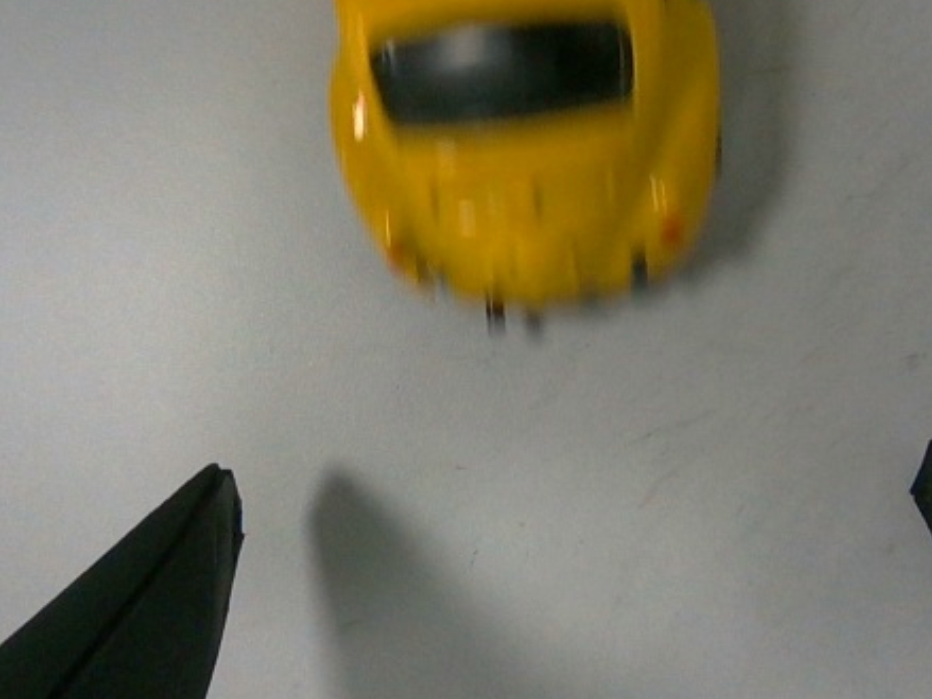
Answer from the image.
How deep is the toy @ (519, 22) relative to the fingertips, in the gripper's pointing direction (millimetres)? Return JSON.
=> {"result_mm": 7}
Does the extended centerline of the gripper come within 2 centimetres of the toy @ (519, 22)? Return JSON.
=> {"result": false}
